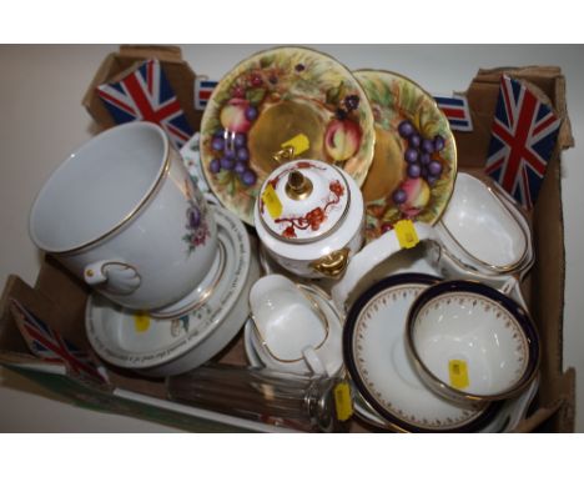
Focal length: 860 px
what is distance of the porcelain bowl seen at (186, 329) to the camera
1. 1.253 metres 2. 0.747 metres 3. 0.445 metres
2. 0.747 metres
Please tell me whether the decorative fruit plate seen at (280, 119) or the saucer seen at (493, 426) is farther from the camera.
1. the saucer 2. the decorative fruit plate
2. the decorative fruit plate
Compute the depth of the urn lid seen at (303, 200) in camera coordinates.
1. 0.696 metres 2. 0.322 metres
1. 0.696 metres
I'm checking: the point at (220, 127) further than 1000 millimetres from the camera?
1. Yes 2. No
2. No
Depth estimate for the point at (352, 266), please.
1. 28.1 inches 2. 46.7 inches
1. 28.1 inches
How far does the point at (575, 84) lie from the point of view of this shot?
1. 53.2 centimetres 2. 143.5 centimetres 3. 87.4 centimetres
3. 87.4 centimetres
